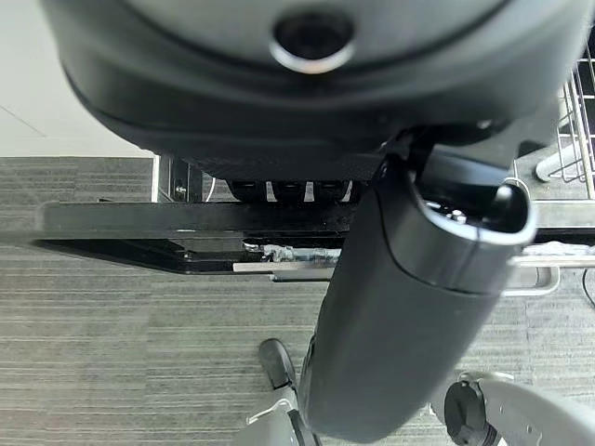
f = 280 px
**Estimate how far from the lens the spot at pixel (59, 294) is. A rough figure will do. Tell me briefly.**
Close to 657 mm.

**Taking the spot at pixel (429, 310) as the closer one, how much farther is the spot at pixel (38, 382)? A rough figure will do. Tell me briefly.**
by 571 mm

**What depth does the camera see the spot at pixel (576, 342) at? A rough figure will do. Tell me briefly.**
About 694 mm from the camera.

**How far away from the viewer does the spot at pixel (325, 414) sit? A rough figure will do. Answer in a sentence.**
The depth is 101 mm.

**Which is farther from the spot the photo was taken from, the spot at pixel (204, 103) or the spot at pixel (271, 335)? Answer in a sentence.**
It would be the spot at pixel (271, 335).

